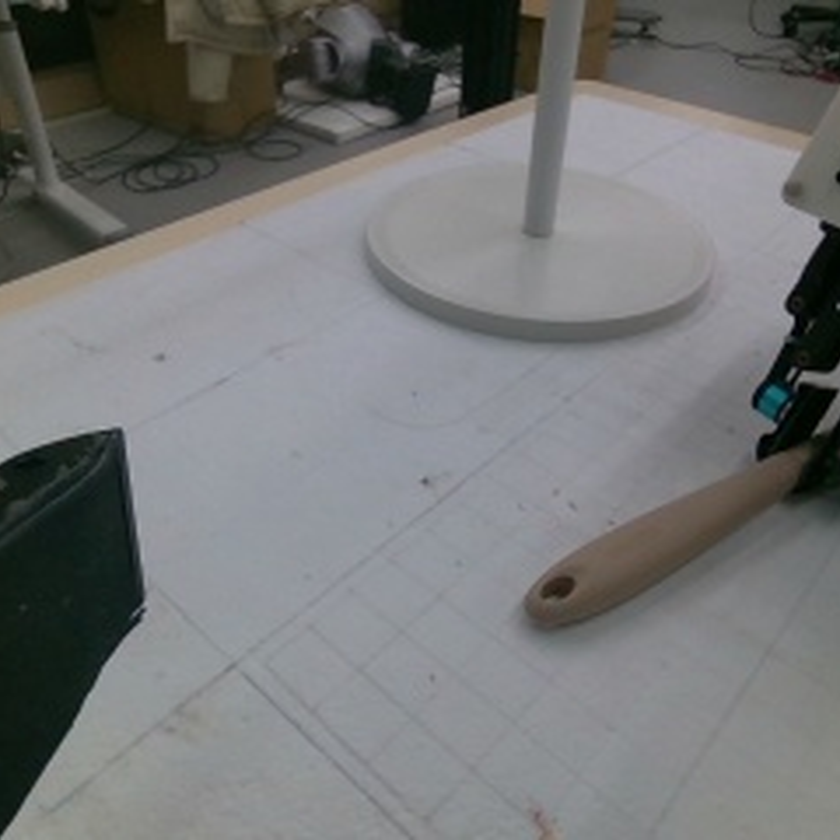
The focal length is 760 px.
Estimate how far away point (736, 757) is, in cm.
22.6
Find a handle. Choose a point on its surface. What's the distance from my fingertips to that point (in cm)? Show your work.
Where the fingertips would meet: at (488, 470), depth ≈ 11.4 cm
Handle: at (628, 561), depth ≈ 26.0 cm
Ahead = object depth - fingertip depth = 26.0 - 11.4 = 14.6 cm
Right of the fingertips ≈ 6.0 cm
Down from the fingertips ≈ 4.1 cm
Total distance = √(ahead² + right² + down²) = √(14.6² + 6.0² + 4.1²) = 16.3 cm
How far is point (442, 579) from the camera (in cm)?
27.6
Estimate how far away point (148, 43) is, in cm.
225.7
